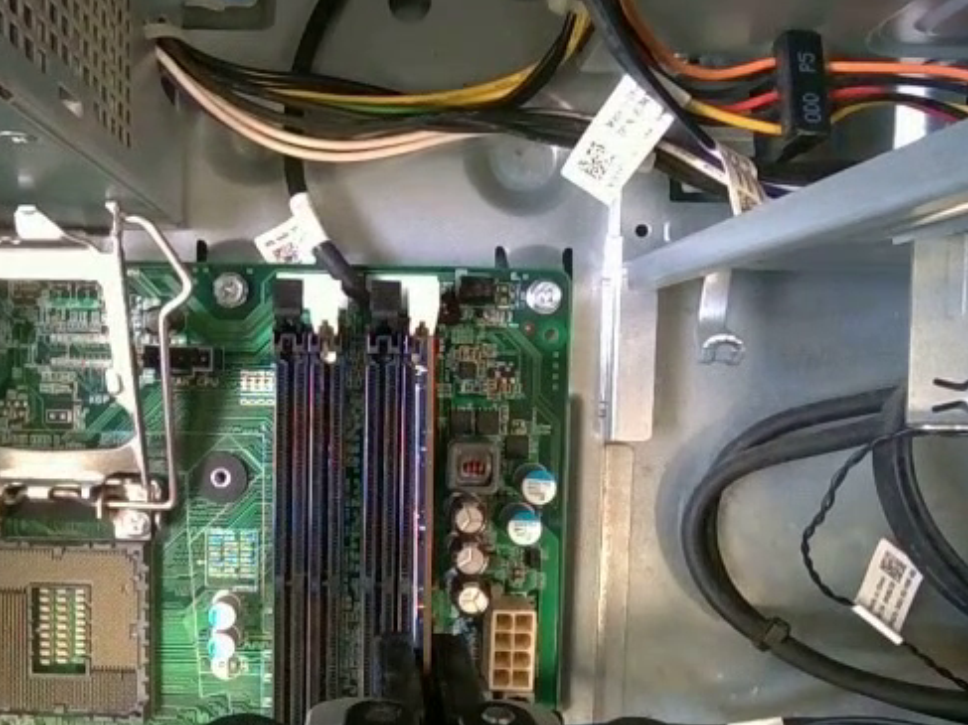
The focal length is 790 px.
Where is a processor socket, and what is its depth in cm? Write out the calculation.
Location: (52, 626)
Edges: (61, 545), (61, 714)
Apparent span = 714 - 545 = 169 px
Physical span ~ 4.1 cm
Distance = focal length * physical span / apparent span = 790 * 4.1 / 169 = 19.2 cm
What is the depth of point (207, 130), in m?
0.19
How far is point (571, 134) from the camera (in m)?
0.18
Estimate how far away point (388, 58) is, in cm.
18.8
